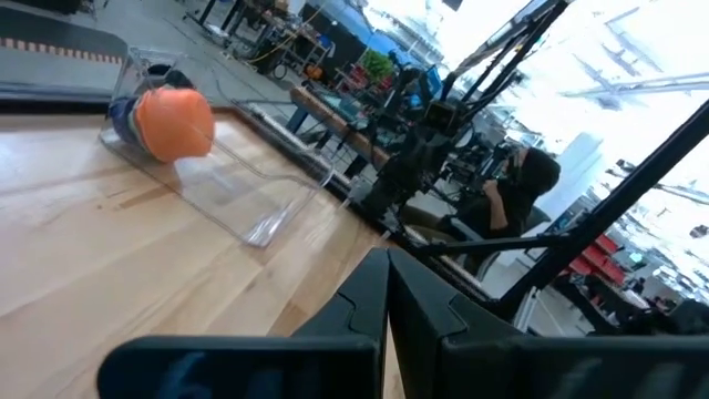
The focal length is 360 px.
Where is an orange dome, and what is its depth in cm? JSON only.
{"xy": [173, 110], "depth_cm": 39.5}
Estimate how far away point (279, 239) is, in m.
0.48
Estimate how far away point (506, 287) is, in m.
0.80
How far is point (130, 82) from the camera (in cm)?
47.0
